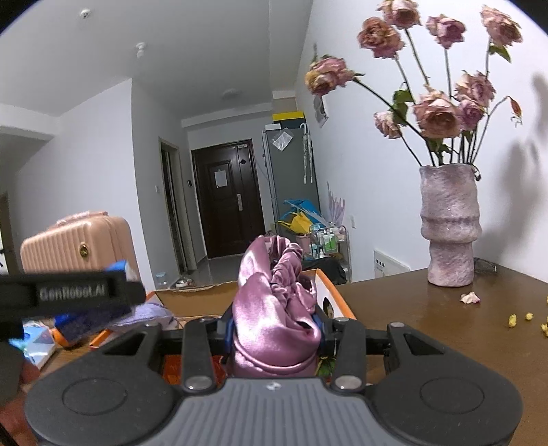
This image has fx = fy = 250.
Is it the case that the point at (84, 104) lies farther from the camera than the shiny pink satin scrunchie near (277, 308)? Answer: Yes.
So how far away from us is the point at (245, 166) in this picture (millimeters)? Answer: 4628 mm.
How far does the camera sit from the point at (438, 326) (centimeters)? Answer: 31.5 cm.
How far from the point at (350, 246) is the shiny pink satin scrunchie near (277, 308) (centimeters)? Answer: 195.9 cm.
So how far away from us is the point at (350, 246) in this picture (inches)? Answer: 77.6 in.
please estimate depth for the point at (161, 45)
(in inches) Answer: 69.8 in.
